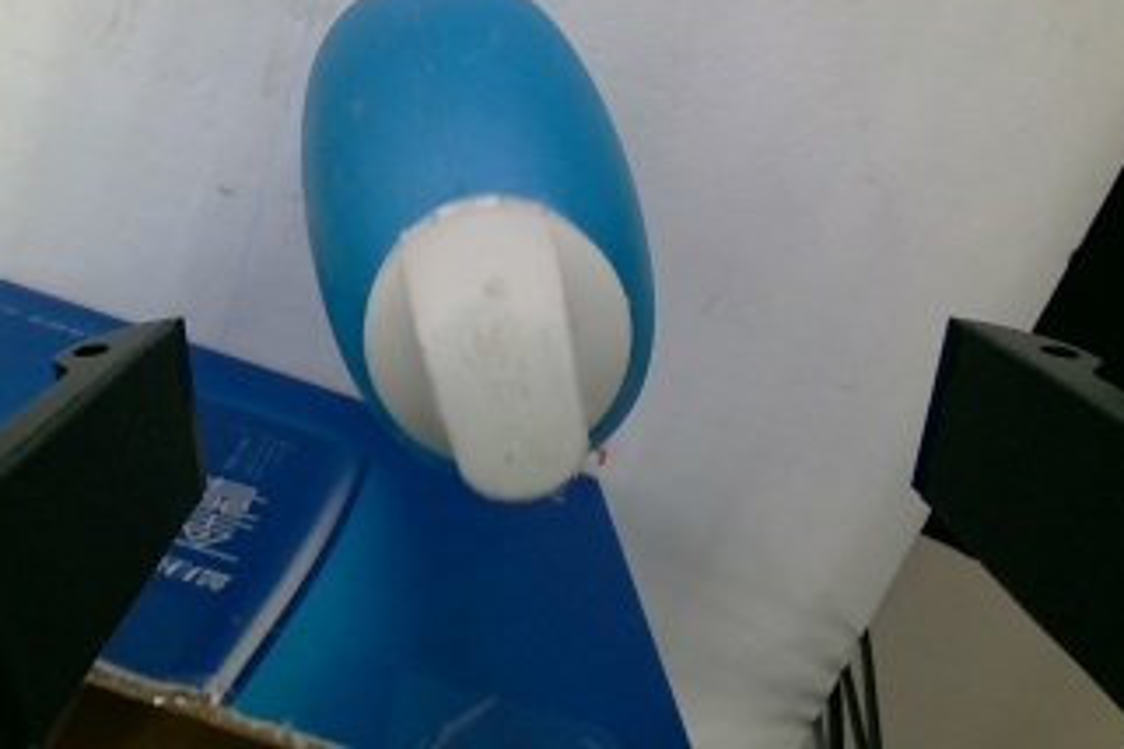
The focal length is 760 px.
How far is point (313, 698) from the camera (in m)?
0.144
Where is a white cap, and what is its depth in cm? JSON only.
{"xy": [498, 306], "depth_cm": 8.5}
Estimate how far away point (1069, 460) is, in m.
0.076
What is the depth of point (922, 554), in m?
0.328
